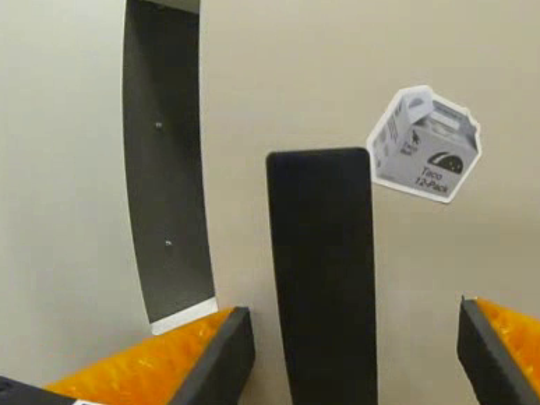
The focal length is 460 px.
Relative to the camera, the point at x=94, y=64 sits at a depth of 41 cm.
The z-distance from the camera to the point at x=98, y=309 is 46 cm.
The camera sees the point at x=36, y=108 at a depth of 37 cm.
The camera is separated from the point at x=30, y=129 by 37 cm.
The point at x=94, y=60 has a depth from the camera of 41 cm.
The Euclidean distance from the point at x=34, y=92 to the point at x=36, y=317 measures 24 cm.
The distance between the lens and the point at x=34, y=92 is 37 cm.
